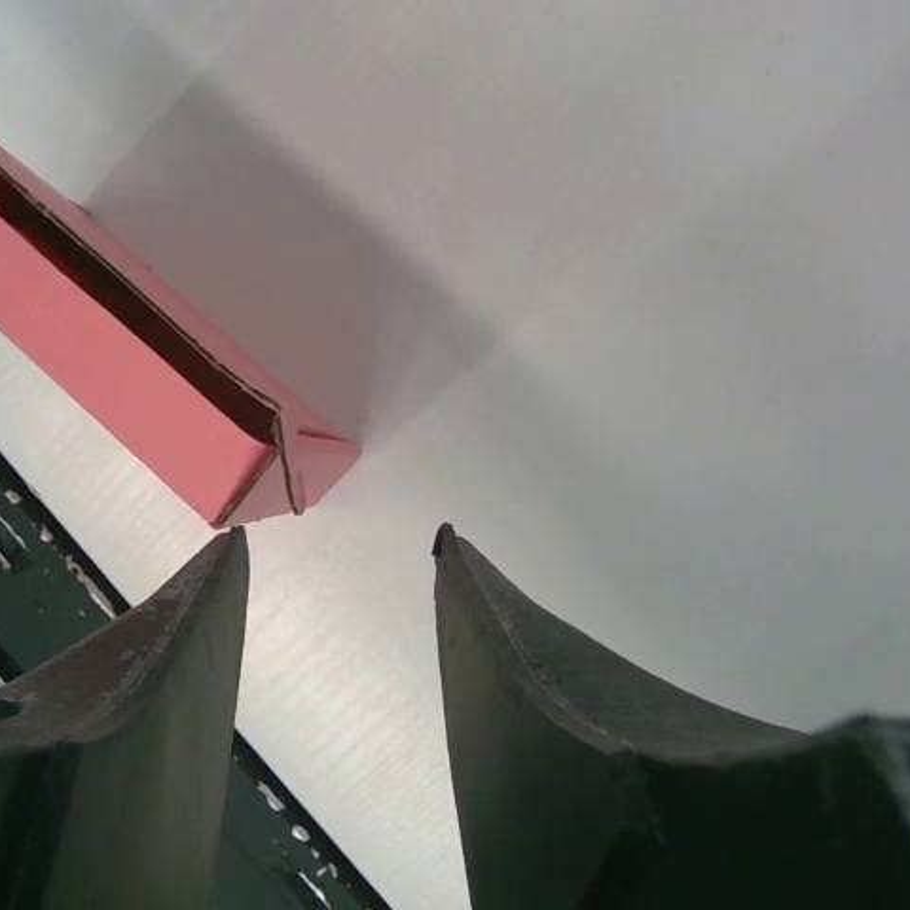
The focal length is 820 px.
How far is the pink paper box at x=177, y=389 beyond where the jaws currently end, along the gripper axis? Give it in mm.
46
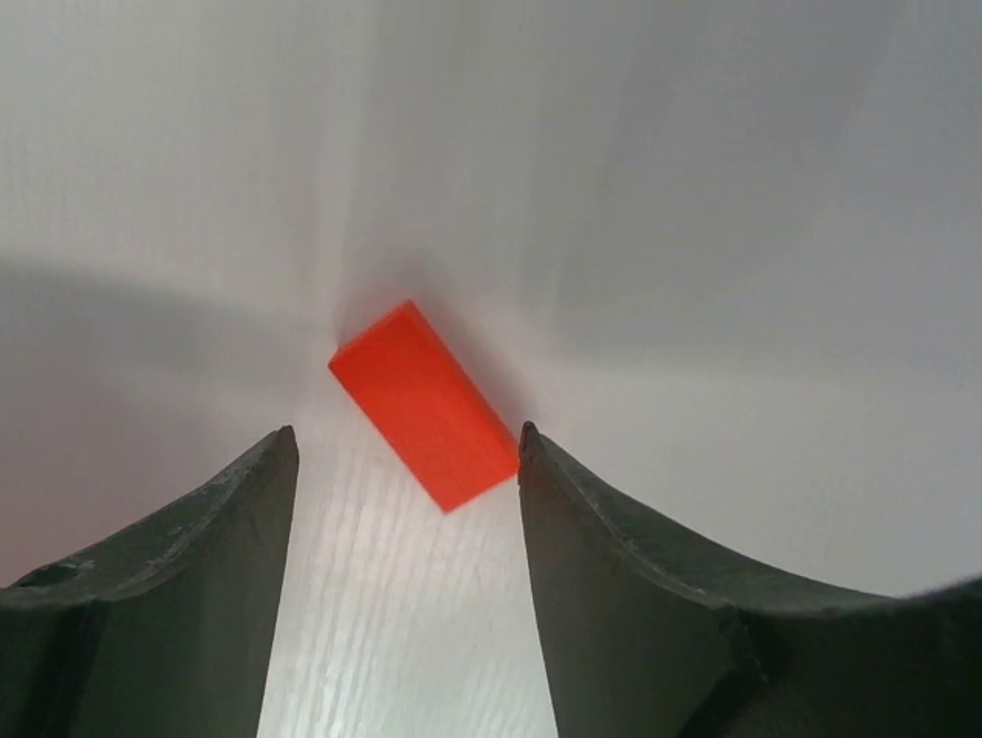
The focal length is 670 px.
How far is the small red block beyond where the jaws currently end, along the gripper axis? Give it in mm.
23
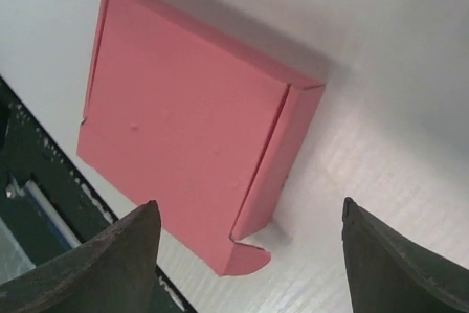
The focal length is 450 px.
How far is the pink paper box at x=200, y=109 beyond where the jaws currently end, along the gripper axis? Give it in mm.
72
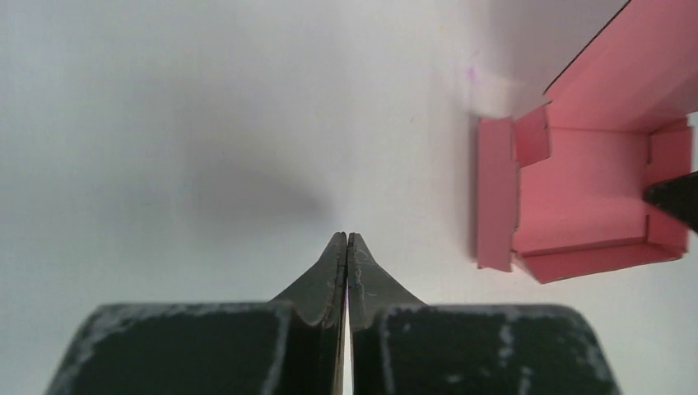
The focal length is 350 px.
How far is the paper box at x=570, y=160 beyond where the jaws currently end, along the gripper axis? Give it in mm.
72
